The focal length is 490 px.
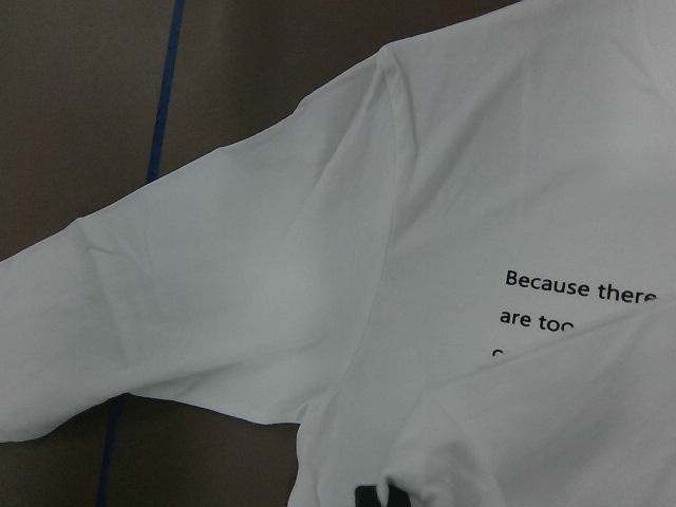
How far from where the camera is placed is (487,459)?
0.23 m

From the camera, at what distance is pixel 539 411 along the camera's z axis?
0.25 metres

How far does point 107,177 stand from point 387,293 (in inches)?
10.12

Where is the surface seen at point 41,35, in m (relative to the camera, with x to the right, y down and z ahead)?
(-0.277, -0.202, 0.452)

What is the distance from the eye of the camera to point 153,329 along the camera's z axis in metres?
0.37

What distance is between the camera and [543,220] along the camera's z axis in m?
0.29

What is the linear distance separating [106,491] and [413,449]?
0.30 meters

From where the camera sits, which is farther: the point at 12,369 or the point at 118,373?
the point at 12,369

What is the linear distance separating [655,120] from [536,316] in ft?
0.43

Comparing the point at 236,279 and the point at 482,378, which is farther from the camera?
the point at 236,279

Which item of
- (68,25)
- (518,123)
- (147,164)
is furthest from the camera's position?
(68,25)

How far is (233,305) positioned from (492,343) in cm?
18.0

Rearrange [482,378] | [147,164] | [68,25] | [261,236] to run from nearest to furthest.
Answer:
[482,378] → [261,236] → [147,164] → [68,25]

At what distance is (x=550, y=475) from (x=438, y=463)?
10.6 centimetres

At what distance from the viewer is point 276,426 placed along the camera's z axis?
334 mm

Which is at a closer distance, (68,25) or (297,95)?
(297,95)

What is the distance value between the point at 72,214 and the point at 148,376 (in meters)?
0.16

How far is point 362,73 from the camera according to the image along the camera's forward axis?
341 mm

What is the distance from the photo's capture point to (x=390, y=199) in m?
0.33

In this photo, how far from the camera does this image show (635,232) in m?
0.28

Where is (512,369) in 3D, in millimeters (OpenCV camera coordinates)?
(91, 61, 255)

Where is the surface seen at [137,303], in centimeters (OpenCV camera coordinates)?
(-15.7, 4.0, 38.1)

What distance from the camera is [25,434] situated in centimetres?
39.9
